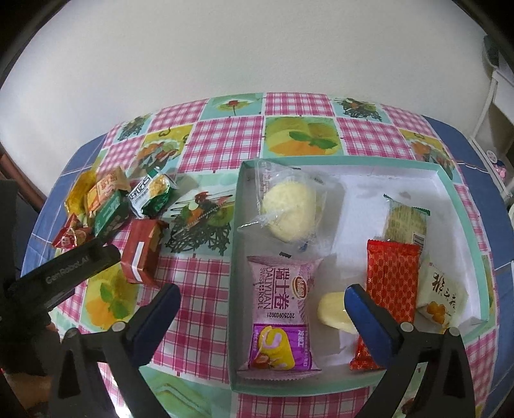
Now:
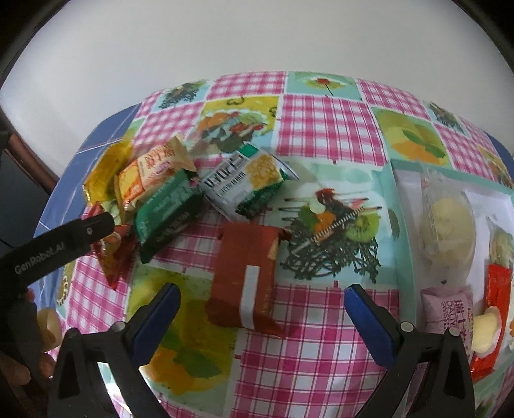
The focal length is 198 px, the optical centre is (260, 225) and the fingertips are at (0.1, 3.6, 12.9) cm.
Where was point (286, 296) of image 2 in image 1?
[164, 263]
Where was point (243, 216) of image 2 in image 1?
[146, 215]
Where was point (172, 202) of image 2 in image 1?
[111, 210]
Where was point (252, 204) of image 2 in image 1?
[152, 207]
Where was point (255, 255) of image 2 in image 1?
[143, 236]
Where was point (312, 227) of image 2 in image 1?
[186, 219]
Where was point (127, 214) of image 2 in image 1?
[91, 220]
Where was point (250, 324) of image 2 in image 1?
[139, 279]
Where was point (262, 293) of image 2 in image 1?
[142, 257]
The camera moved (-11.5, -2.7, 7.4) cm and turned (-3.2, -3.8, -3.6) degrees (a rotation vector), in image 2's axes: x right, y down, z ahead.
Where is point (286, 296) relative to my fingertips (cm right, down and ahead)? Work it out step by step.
Match in image 1: (164, 263)
Lens distortion: too large to triangulate
Estimated depth ≈ 13.8 cm
Right of the camera ≈ 1.9 cm
Down from the camera ≈ 5.2 cm
From the fingertips = (right, down, depth) - fingertips = (1.9, 5.2, 13.8) - (0.1, 3.6, 12.9) = (1.8, 1.6, 0.9) cm
Between the fingers? maybe
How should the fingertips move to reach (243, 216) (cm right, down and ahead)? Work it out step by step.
Match in image 1: (146, 215)
Lens distortion: too large to triangulate
Estimated depth ≈ 15.3 cm
Right of the camera = (x - centre x) × depth / focal length = (243 - 260) × 15.3 / 198 = -1.3 cm
Down from the camera = (y - centre y) × depth / focal length = (216 - 225) × 15.3 / 198 = -0.7 cm
From the fingertips = (right, down, depth) - fingertips = (-1.3, -0.7, 15.3) - (0.1, 3.6, 12.9) = (-1.4, -4.3, 2.4) cm
Between the fingers? no
